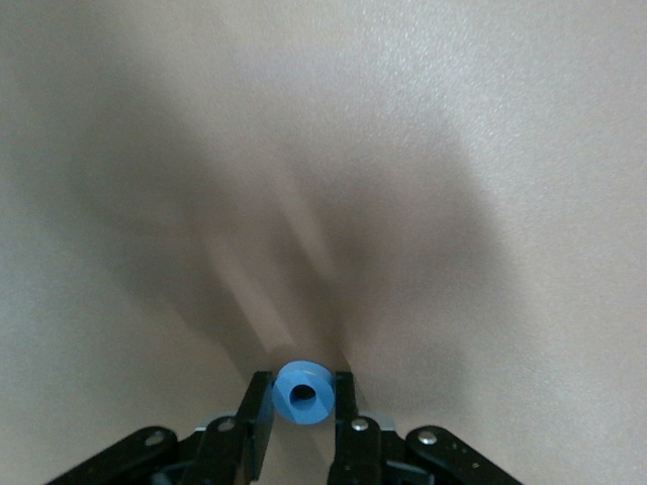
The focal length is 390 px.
Input: Work out how far the point at column 566, row 181 is from the camera's viewpoint.
Output: 126 mm
Input: Need depth of the point at column 261, row 83 from the camera.
Output: 132 mm
Input: The point at column 503, row 76: less than 200 mm from camera? Return a boolean.
Output: True
Input: quick check: the point at column 396, row 335 or the point at column 78, row 438 closer to cam?
Output: The point at column 396, row 335
Input: What distance separates the point at column 326, row 437 from the point at column 566, row 181?
Output: 133 mm
Input: Need depth of the point at column 82, row 264 from the camera.
Output: 159 mm
Input: How far from the camera would you say the point at column 326, row 437 is?
Output: 163 mm
